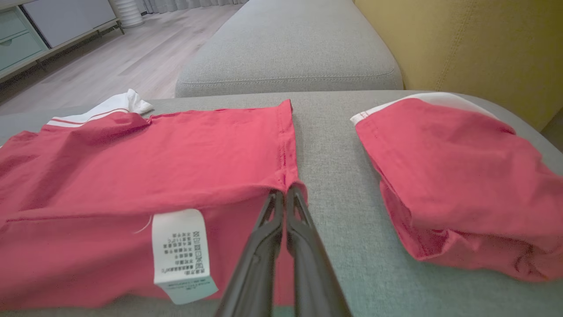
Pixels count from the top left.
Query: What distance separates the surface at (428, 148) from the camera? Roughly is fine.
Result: About 0.16 m
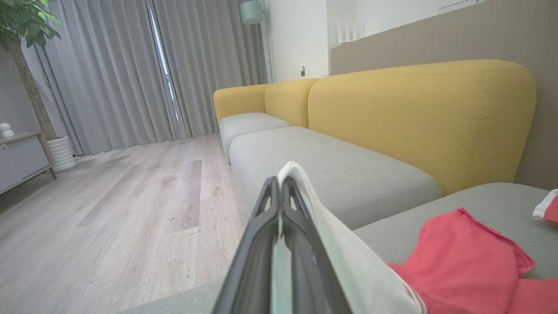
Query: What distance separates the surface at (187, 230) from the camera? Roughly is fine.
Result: About 1.09 m
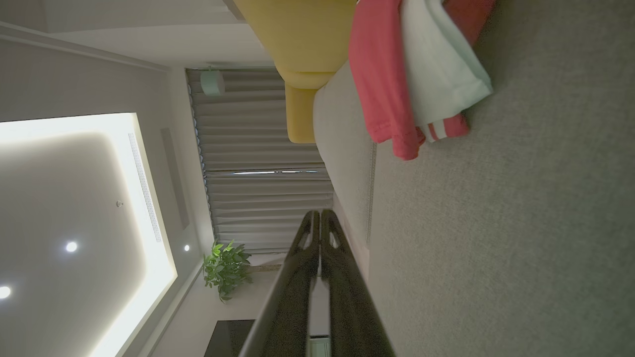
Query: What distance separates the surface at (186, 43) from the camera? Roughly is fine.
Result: About 1.98 m
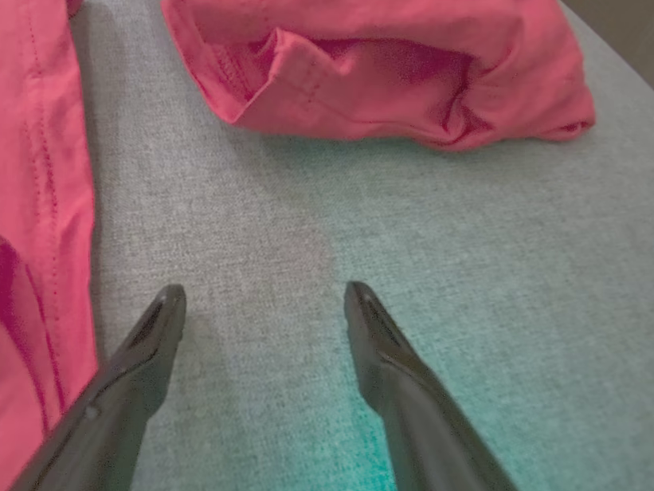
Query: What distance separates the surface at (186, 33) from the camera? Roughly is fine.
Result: About 0.12 m
